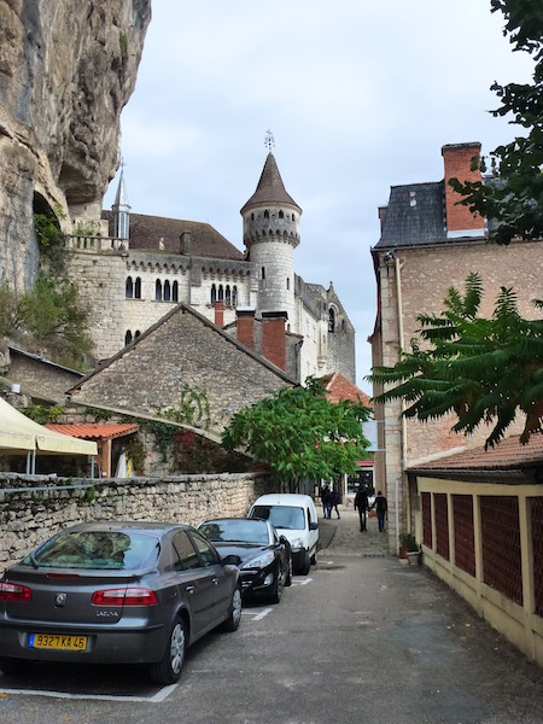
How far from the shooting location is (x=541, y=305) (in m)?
5.15

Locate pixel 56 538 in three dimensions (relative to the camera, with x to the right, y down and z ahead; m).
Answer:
(-2.00, 1.64, 6.23)

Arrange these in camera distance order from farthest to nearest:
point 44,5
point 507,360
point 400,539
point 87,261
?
point 87,261 > point 44,5 > point 400,539 > point 507,360

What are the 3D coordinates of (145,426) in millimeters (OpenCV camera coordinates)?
(-3539, 1812, 18844)

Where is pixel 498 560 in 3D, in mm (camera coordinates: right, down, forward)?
(2803, 2446, 8273)

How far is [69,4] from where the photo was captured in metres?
34.5

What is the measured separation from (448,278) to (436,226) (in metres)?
1.64

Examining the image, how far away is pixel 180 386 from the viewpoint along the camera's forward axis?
21.0 m

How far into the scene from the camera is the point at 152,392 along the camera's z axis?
68.4ft

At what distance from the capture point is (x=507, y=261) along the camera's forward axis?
61.7 feet

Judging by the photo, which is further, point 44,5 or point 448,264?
point 44,5

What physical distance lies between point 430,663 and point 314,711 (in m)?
1.99

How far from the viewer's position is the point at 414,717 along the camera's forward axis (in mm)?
4891

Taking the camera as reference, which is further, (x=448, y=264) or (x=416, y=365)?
(x=448, y=264)

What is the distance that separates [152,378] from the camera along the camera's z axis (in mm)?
20984

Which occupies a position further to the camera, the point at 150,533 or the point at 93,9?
the point at 93,9

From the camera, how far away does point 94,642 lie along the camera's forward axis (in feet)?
16.9

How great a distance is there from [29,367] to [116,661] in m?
21.9

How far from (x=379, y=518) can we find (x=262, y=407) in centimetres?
729

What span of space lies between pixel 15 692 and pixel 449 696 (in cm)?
345

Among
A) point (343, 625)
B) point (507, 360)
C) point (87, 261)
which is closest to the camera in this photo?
point (507, 360)

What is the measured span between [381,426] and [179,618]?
1917cm

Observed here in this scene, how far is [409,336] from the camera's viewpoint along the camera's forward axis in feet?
62.1
